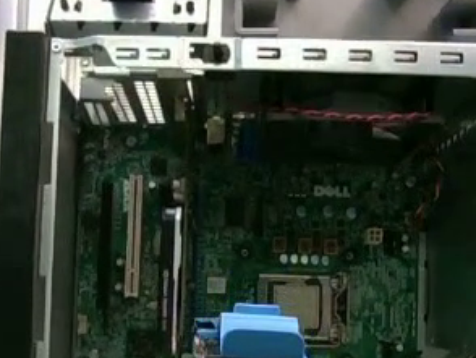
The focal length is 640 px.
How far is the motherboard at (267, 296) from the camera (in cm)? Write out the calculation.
True span ≈ 24.0 cm
Endpoints: (78, 290), (417, 301)
Apparent span = √((417 − 78)² + (301 − 290)²) = 339 px
Distance from the camera = focal length × true span / apparent span = 640 × 24.0 / 339 = 45.3 cm
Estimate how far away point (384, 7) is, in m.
0.479
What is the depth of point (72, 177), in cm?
44.8
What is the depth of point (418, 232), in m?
0.459
